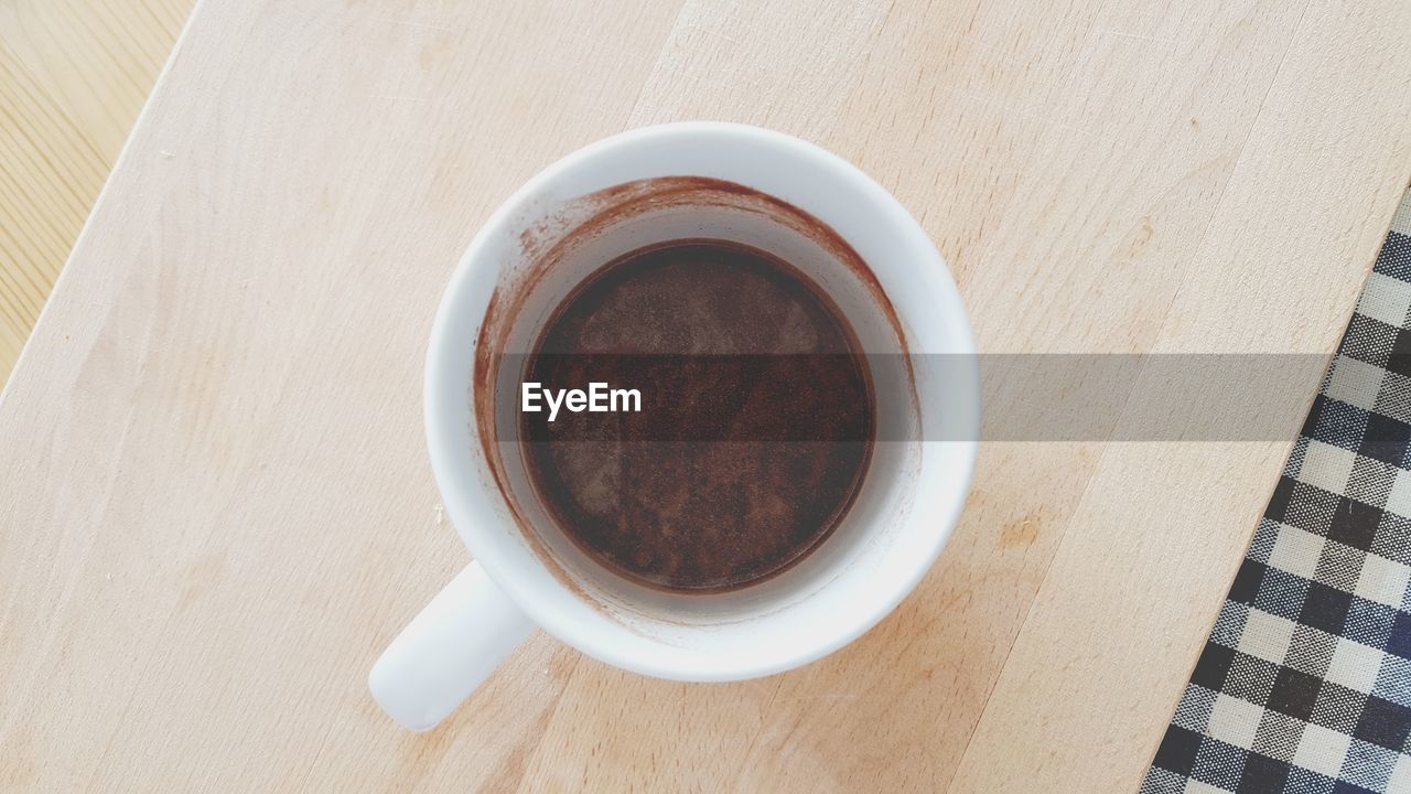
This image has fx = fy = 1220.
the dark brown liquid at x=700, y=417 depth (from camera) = 24.0cm
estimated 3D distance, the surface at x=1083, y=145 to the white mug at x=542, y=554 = 13.6cm
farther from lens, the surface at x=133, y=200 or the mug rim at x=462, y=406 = the surface at x=133, y=200
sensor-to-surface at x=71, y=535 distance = 25.3cm
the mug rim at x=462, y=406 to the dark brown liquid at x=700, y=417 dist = 5.5cm
